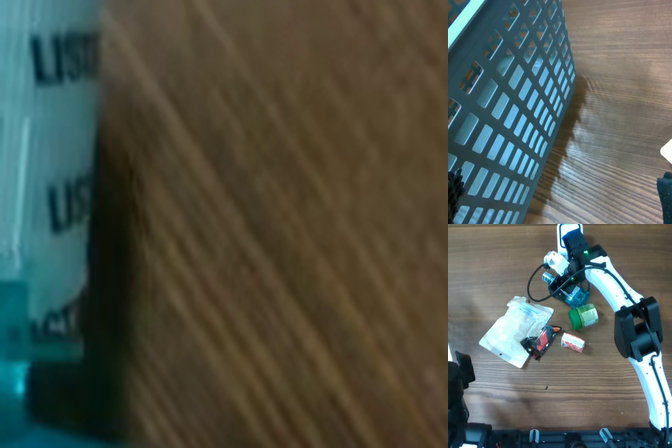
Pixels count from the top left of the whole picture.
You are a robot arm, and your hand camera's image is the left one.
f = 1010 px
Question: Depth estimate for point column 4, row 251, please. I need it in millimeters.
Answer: About 73mm from the camera.

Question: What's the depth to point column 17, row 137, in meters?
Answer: That's 0.075m.

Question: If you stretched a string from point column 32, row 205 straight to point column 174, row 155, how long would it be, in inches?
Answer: Looks like 1.3in.

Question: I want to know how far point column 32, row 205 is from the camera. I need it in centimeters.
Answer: Point column 32, row 205 sits about 7.5cm away.

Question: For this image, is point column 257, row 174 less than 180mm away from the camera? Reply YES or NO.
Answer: YES

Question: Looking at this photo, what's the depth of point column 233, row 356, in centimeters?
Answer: Depth: 10.7cm.

